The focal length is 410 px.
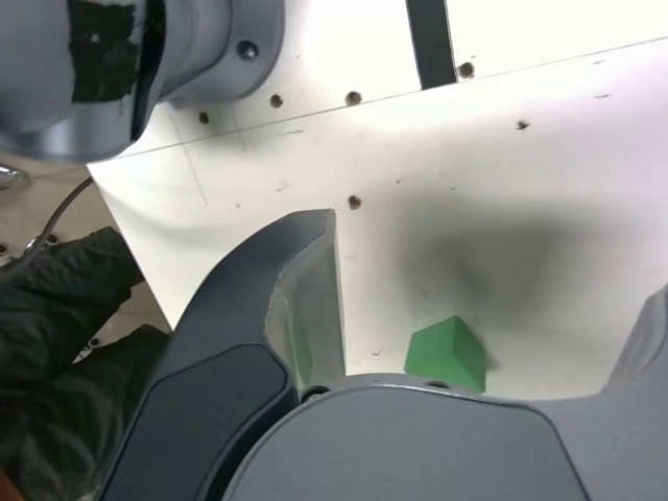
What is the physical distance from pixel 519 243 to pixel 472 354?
0.085m

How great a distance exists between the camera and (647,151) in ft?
0.684

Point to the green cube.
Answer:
(446, 352)

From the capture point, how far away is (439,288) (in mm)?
290

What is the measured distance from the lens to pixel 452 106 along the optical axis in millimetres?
228

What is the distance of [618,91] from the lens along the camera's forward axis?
200 millimetres

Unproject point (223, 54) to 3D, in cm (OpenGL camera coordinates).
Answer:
(-6.1, 11.2, -23.1)

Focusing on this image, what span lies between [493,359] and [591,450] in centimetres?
27.5

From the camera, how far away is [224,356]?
7.4 cm

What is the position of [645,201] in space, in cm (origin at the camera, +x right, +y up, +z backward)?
(17.2, 2.7, -22.0)

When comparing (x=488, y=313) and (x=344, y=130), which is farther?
(x=488, y=313)

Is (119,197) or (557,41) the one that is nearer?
(557,41)

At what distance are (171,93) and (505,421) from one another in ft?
0.849

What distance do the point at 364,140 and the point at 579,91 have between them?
0.117 meters

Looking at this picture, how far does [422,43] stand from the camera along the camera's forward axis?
217mm

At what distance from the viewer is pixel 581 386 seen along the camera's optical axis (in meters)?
0.293

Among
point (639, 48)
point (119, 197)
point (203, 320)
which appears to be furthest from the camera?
point (119, 197)

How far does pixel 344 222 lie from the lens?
0.288 meters
